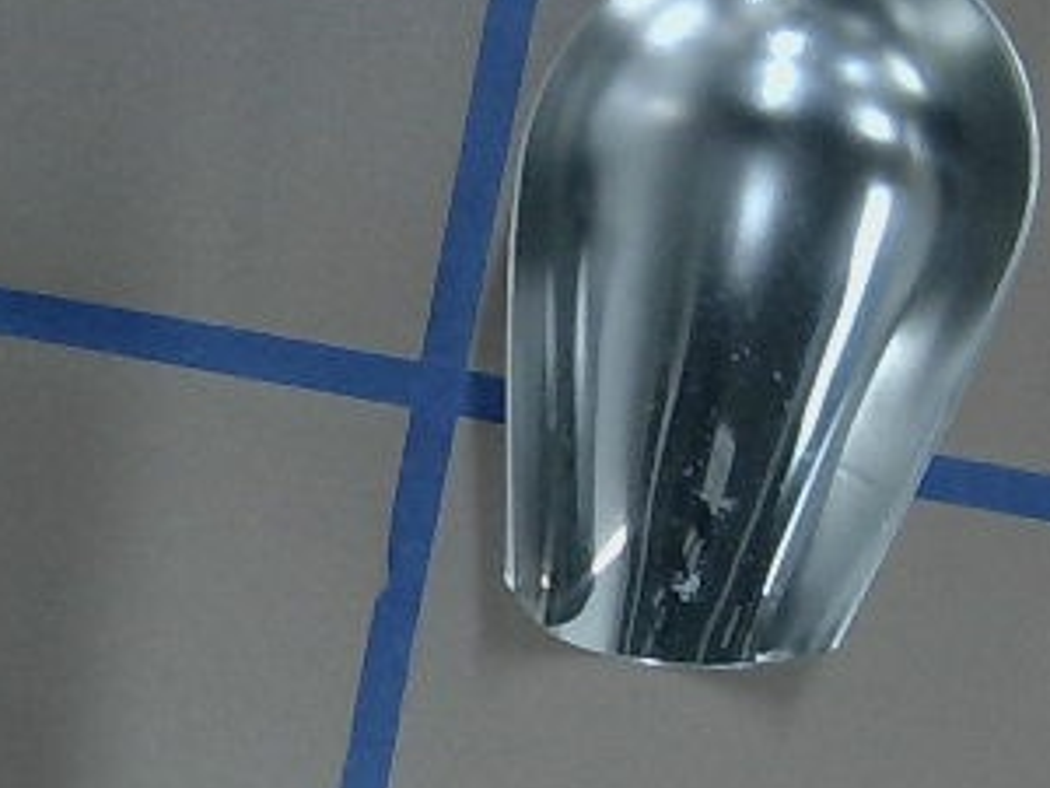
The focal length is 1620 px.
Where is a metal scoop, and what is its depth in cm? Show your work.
Pixel: (764, 292)
Endpoints: (543, 92), (1010, 273)
Size in the image = √((1010 - 543)² + (273 - 92)²) = 501 px
True size ≈ 9.3 cm
Depth = focal length · true size / size in the image = 1620 · 9.3 / 501 = 30.1 cm
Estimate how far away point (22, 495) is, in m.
0.337
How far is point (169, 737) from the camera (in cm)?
34.0
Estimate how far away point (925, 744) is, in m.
0.345
